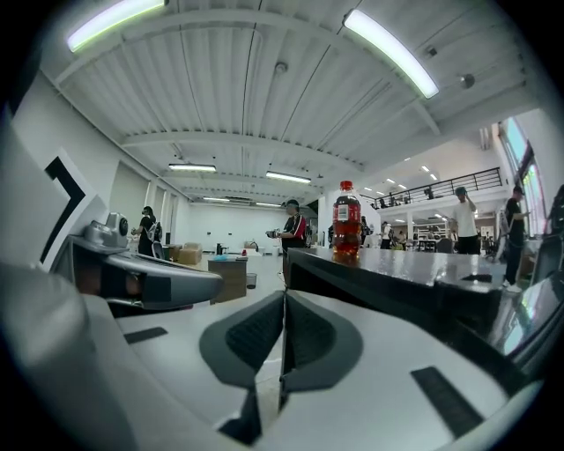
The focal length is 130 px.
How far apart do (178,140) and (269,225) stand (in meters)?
4.315

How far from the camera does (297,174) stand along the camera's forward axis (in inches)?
143.05

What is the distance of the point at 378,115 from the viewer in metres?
1.381

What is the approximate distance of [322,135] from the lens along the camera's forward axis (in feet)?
6.647

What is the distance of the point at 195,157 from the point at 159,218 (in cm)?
291.1

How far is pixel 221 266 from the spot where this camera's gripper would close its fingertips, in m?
1.577

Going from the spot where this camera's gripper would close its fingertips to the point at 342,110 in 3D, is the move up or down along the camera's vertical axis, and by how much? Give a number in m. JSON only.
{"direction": "up", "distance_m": 1.669}

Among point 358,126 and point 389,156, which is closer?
point 358,126

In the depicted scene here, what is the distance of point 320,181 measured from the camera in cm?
404.3

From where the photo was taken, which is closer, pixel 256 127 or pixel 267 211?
pixel 256 127

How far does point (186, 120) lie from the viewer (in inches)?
60.02

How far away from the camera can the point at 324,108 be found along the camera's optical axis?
4.817 feet

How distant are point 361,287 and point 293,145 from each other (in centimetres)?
272.0

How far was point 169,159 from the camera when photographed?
2542mm

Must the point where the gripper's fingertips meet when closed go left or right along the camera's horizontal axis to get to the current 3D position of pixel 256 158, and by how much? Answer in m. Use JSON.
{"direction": "left", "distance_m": 0.643}

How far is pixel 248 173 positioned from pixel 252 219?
214.2 centimetres

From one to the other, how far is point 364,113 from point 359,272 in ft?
7.719

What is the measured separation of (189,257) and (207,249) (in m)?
1.186

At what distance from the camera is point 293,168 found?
329.8 centimetres

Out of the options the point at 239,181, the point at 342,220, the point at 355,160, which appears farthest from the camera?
the point at 239,181

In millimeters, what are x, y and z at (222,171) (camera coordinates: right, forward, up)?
(-1749, 3423, 1510)

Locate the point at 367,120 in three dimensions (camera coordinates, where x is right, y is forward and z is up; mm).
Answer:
(1262, 1524, 1595)

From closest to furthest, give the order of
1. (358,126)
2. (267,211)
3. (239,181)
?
(358,126), (239,181), (267,211)

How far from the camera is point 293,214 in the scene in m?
2.189

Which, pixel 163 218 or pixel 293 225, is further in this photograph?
pixel 163 218

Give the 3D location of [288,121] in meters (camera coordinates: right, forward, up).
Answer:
(0.067, 1.780, 1.608)

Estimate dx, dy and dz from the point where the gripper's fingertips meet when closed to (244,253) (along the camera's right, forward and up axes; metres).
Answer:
(-0.626, 1.939, -0.405)
